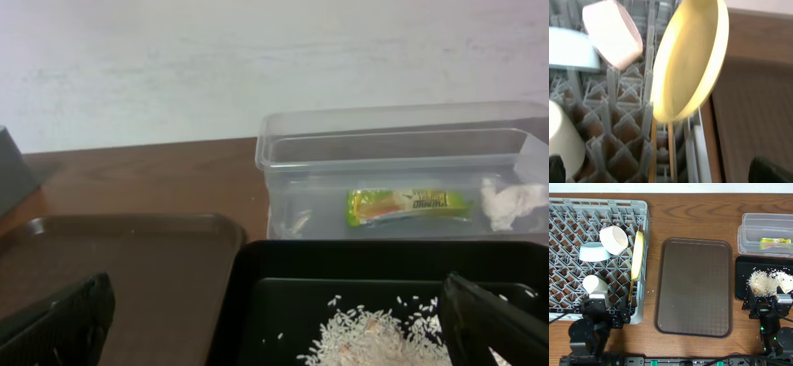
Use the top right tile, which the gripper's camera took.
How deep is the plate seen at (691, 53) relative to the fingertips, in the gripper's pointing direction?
Something like 0.220 m.

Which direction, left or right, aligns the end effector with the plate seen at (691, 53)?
Easy: right.

